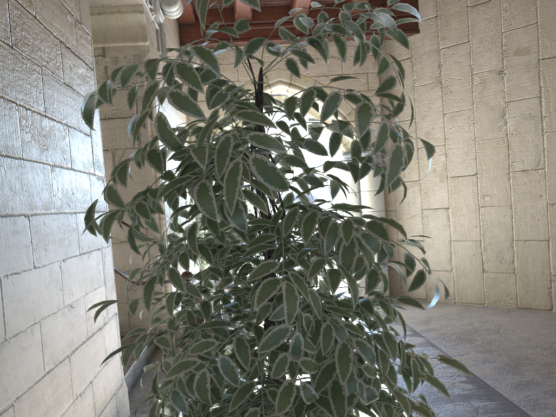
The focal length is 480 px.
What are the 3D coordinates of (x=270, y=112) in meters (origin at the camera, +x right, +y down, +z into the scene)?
(-0.02, -0.25, 1.01)

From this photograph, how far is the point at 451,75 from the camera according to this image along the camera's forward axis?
16.4 feet

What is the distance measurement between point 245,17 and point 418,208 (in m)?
2.76

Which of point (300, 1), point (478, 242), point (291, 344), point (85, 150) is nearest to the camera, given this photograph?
point (291, 344)

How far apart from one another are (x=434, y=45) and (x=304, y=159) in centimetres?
462

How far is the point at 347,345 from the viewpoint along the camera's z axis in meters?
0.75

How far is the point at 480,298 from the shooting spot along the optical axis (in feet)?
16.5

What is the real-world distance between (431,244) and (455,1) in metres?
2.52

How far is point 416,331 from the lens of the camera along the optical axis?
425cm

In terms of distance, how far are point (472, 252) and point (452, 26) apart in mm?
2346

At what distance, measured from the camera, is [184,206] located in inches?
42.0

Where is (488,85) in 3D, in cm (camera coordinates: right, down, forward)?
(209, -145, 478)

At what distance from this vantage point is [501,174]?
15.7 feet

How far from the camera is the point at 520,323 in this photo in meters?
4.25

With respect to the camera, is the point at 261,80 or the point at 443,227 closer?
the point at 261,80

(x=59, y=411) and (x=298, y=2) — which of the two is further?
(x=298, y=2)

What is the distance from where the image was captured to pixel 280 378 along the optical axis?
84 cm

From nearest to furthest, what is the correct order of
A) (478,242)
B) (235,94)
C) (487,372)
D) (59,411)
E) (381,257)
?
(235,94) → (381,257) → (59,411) → (487,372) → (478,242)

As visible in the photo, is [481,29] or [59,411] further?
[481,29]

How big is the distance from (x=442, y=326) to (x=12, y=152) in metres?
4.00

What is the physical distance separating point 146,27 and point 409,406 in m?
3.00

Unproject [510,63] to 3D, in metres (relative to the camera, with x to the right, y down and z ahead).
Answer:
(2.24, -1.61, 4.64)

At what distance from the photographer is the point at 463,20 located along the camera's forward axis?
16.0ft
